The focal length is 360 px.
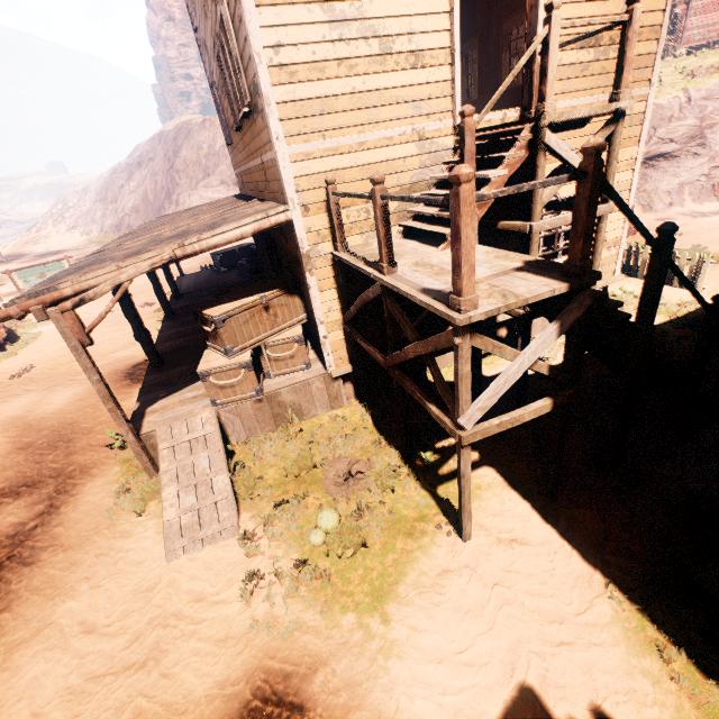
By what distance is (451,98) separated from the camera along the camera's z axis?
6.16 m

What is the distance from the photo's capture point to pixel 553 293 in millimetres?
3418

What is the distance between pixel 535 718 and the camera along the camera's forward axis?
10.9 ft

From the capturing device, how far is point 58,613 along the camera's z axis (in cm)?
491

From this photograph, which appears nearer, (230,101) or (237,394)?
(237,394)

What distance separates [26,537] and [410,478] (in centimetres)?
668

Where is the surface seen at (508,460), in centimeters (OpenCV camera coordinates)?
(249, 168, 602)

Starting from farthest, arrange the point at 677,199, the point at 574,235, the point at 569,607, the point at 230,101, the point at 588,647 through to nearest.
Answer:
the point at 677,199 > the point at 230,101 > the point at 569,607 > the point at 588,647 > the point at 574,235

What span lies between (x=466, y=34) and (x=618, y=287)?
9.36m

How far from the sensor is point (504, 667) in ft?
12.1

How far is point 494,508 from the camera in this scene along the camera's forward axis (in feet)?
17.3

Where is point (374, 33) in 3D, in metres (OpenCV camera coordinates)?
(0.23, -4.88, 5.38)

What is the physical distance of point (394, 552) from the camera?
16.2 ft

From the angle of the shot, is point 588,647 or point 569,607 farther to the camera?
point 569,607

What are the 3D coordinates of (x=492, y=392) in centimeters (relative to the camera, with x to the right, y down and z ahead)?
(139, 35, 375)

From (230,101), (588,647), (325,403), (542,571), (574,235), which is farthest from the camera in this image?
(230,101)

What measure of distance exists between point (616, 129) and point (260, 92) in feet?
17.4

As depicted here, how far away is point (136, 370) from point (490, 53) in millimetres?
14664

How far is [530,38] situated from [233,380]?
8.05 m

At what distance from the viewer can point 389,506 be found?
5574mm

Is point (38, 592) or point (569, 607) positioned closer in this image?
point (569, 607)

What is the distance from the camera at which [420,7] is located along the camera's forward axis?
5.46 metres

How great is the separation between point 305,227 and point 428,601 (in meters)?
5.76
